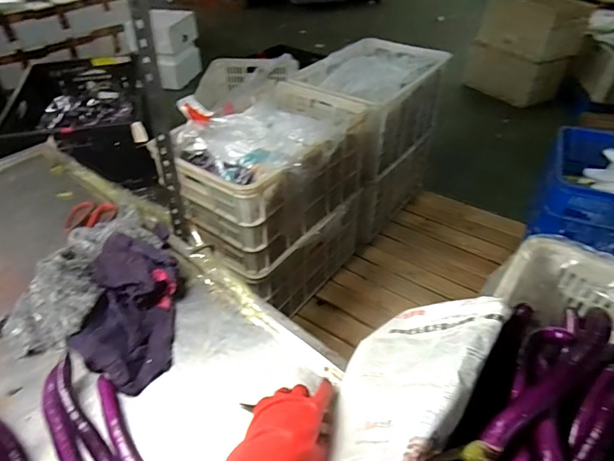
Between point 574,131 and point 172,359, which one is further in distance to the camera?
point 574,131

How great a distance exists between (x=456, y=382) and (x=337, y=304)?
108.5 centimetres

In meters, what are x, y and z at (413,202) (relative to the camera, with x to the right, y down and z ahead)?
(0.504, -0.132, 2.024)

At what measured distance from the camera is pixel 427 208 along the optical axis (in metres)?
1.989

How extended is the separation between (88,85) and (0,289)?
3.331 feet

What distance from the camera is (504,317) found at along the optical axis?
553 mm

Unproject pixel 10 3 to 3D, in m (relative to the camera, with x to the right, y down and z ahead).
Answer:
(-1.587, -1.213, 2.217)

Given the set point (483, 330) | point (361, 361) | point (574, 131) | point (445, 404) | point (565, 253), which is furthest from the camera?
point (574, 131)

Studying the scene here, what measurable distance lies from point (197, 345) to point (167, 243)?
216mm

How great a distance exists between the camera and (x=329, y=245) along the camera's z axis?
1514 millimetres

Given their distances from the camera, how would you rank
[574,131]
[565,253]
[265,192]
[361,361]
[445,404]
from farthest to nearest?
[574,131] > [265,192] > [565,253] > [361,361] > [445,404]

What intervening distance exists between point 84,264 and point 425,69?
148.0 centimetres

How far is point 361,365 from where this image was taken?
1.905 feet

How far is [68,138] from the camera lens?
1131 millimetres

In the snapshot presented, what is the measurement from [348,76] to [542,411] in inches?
54.76

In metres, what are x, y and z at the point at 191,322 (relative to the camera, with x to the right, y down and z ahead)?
(-0.184, 0.147, 0.666)

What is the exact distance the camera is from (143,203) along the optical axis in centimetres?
81.5

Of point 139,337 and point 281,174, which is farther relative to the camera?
point 281,174

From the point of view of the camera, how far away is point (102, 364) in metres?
0.590

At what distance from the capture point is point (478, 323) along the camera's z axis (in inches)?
21.67

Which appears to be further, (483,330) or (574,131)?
(574,131)

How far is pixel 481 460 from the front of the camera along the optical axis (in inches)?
17.93

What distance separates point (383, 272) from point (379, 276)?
31mm
